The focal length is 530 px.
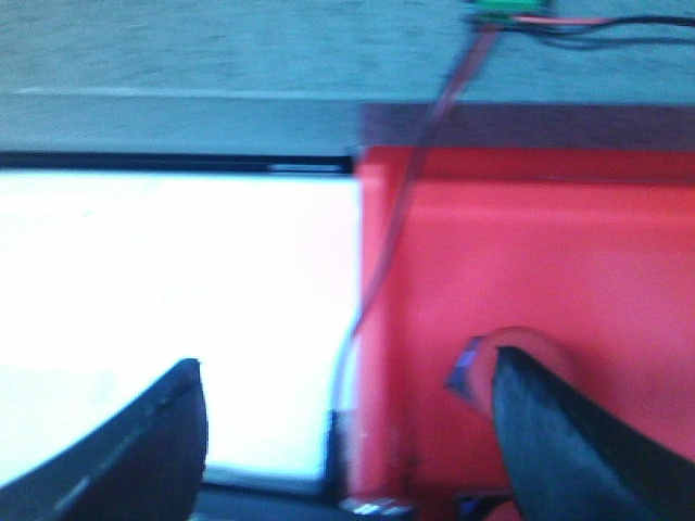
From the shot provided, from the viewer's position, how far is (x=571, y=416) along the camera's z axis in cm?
8.6

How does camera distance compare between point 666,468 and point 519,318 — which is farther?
point 519,318

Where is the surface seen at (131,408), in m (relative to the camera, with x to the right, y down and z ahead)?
(-0.036, 0.027, 0.092)

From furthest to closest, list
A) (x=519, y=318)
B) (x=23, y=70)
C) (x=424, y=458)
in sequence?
1. (x=519, y=318)
2. (x=424, y=458)
3. (x=23, y=70)

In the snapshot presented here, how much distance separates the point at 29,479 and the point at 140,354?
225mm

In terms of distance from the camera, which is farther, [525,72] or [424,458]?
[424,458]

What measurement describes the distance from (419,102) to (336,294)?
118 millimetres

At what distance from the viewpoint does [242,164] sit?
31.3 cm

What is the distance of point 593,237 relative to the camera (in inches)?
11.11

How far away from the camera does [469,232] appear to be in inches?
11.36

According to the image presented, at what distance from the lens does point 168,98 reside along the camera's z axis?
0.220 m

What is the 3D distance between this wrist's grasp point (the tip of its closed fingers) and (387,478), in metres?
0.133

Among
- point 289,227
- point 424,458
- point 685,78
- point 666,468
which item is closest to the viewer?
point 666,468

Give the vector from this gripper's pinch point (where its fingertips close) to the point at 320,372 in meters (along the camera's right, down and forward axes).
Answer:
(-0.015, 0.032, 0.160)

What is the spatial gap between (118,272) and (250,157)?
0.098 metres

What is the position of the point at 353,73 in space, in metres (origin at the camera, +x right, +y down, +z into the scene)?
(0.004, -0.070, 0.216)

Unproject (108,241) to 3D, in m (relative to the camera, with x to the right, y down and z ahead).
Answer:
(-0.134, -0.004, 0.306)

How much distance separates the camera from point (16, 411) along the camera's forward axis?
0.925 feet

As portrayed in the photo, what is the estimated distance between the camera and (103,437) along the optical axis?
8.3 cm

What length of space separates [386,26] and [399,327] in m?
0.140

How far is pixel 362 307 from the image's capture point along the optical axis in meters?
0.251

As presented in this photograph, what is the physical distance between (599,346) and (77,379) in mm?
269

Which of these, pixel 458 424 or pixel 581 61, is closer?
pixel 581 61

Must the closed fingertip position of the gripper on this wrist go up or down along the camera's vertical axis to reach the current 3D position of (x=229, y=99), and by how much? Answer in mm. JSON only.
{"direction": "up", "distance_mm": 93}

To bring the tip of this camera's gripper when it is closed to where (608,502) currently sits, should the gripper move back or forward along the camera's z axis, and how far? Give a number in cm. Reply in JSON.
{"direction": "back", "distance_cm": 4.5}

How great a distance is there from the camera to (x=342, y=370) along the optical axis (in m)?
0.267

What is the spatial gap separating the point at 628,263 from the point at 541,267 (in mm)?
43
